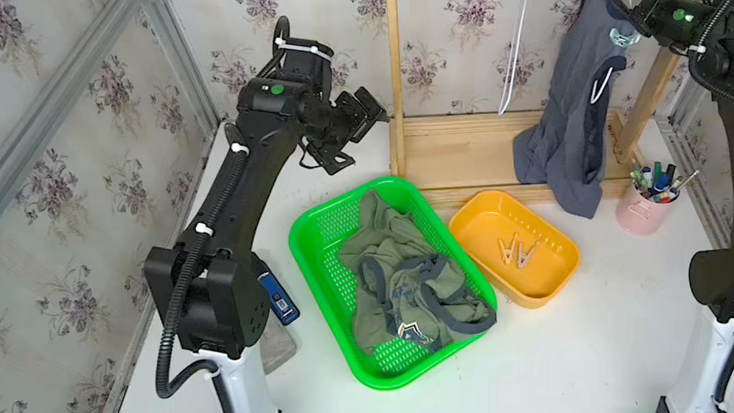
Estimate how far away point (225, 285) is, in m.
0.461
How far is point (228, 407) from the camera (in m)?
0.580
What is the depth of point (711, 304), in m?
0.560
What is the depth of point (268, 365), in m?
0.818
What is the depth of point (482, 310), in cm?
79.9
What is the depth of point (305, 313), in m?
0.909
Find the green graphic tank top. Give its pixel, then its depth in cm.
(405, 290), 83.5 cm
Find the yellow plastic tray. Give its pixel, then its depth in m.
(517, 252), 0.979 m
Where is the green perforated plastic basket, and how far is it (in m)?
(318, 239), 0.981 m
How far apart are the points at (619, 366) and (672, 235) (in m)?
0.306
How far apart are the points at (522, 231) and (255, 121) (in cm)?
62.5
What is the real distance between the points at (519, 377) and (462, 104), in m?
0.666
